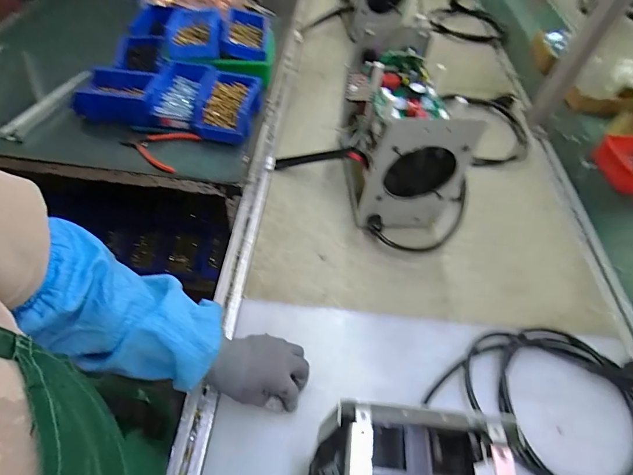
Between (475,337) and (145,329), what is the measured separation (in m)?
0.45

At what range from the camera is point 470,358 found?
0.52 m

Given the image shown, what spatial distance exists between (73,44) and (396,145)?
1221 mm

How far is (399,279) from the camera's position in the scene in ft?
1.98

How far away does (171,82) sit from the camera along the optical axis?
81.3 cm

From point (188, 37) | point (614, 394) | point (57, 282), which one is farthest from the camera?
point (188, 37)

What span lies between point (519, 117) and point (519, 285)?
0.51 metres

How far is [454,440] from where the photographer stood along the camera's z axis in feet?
1.10

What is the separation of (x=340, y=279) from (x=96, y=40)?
1.19 m

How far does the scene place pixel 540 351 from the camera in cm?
53.7

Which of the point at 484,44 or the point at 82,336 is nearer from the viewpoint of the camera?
the point at 82,336

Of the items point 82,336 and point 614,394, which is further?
point 614,394

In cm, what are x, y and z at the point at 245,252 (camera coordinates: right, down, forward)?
(-12.2, 2.6, 62.6)

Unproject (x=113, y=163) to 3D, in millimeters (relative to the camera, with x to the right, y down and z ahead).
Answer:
(-418, -153, 745)

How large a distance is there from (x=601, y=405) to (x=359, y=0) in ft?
3.88

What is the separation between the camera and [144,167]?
0.72 metres

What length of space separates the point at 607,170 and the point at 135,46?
113.5cm

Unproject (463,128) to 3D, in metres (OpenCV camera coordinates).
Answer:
(0.194, -0.143, 0.476)

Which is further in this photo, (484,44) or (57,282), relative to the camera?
(484,44)

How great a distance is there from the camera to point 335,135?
2.634 ft

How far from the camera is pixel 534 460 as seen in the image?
444mm

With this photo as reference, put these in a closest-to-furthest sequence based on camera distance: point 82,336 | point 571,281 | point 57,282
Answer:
point 57,282 < point 82,336 < point 571,281

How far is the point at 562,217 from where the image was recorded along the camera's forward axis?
700 mm
